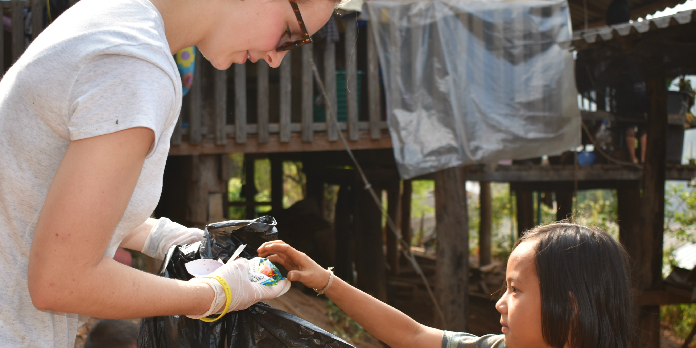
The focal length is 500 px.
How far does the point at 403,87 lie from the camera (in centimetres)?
462

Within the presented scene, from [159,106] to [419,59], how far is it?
403cm

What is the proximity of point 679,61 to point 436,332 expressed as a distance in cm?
427

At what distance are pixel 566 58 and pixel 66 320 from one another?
4754mm

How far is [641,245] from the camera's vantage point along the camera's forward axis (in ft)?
17.4

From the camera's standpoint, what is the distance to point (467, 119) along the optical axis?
463 cm

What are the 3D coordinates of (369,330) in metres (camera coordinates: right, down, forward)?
(0.07, 0.49, 1.58)

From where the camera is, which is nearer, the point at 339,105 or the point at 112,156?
the point at 112,156

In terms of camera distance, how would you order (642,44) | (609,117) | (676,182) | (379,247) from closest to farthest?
(642,44) → (609,117) → (379,247) → (676,182)

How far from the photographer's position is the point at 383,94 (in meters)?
5.07

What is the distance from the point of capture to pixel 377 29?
4557 mm

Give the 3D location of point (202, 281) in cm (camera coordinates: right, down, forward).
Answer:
(-30, 22, 104)

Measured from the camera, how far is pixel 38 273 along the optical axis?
745 mm

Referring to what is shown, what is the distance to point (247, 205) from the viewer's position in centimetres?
927

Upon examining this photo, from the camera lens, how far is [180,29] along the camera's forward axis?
3.21ft

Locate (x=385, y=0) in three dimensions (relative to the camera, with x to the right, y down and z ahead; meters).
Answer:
(0.34, -1.57, 4.56)

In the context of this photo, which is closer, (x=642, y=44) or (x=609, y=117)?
(x=642, y=44)

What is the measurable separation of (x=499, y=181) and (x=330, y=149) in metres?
2.78

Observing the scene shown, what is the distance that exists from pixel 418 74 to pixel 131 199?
3.98 meters

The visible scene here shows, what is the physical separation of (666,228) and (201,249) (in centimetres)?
1113

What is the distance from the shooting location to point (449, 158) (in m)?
4.65

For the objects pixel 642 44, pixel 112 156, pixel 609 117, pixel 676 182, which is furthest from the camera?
pixel 676 182

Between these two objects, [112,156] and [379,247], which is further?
[379,247]
